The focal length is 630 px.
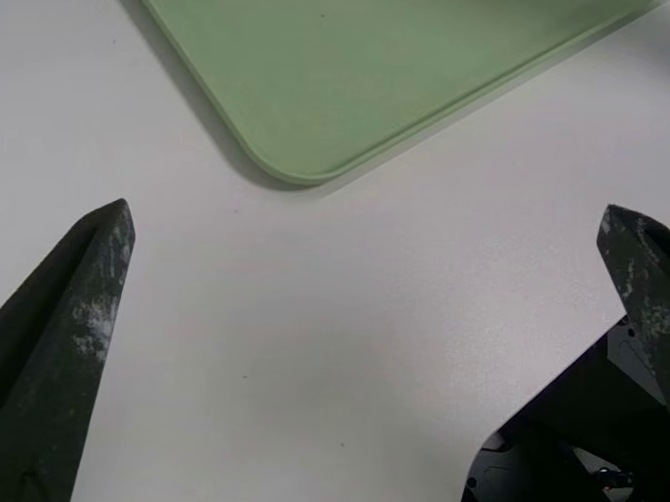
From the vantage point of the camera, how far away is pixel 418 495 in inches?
10.96

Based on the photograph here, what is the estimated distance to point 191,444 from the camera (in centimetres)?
25.8

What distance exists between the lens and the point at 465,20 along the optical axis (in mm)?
376

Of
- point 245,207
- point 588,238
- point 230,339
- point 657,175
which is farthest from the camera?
point 657,175

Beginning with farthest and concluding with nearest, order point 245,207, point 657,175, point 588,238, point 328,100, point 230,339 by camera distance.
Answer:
1. point 657,175
2. point 588,238
3. point 328,100
4. point 245,207
5. point 230,339

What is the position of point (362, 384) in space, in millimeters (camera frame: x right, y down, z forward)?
(12, 61, 288)

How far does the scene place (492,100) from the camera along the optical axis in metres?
0.364

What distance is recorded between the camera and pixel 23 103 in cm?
28.3

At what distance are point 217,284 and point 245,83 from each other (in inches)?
4.20

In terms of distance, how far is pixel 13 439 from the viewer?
7.3 cm

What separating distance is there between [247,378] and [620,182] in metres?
0.248

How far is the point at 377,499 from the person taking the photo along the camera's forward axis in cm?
27.3

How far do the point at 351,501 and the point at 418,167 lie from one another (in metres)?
0.169

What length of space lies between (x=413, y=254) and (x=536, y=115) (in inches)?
4.96

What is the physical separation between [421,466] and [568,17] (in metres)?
0.294

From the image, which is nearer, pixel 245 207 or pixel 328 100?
pixel 245 207

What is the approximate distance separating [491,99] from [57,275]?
313 millimetres

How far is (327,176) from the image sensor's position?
303 mm

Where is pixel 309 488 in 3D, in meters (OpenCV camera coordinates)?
(-0.011, 0.100, 0.266)

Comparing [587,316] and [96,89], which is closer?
[96,89]

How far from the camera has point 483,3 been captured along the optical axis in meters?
0.385

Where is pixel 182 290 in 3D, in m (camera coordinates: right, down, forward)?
(-0.067, 0.018, 0.277)

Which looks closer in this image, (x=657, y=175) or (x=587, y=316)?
(x=587, y=316)
